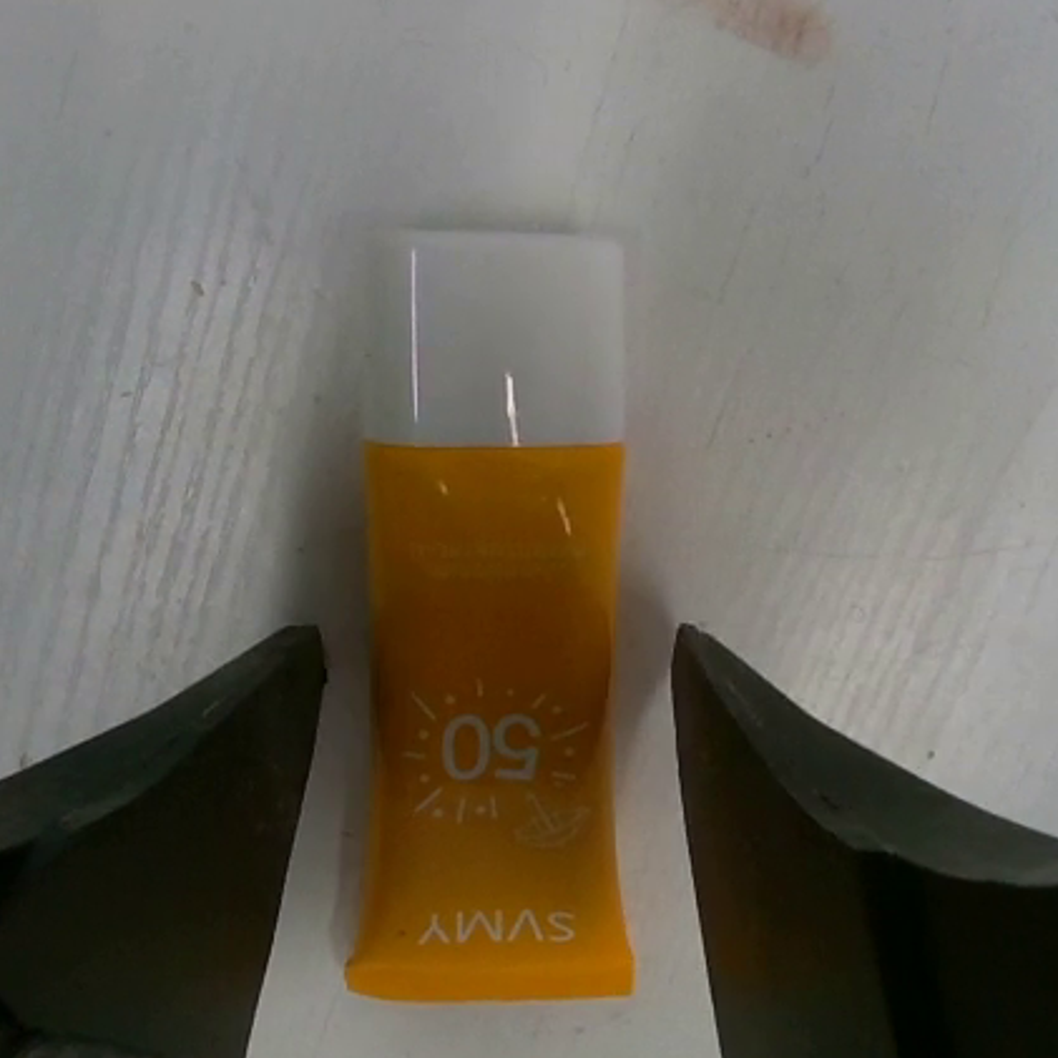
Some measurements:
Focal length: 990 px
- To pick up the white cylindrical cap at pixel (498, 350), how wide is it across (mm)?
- 32 millimetres.
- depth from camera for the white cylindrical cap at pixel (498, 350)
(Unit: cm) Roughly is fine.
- 13 centimetres.
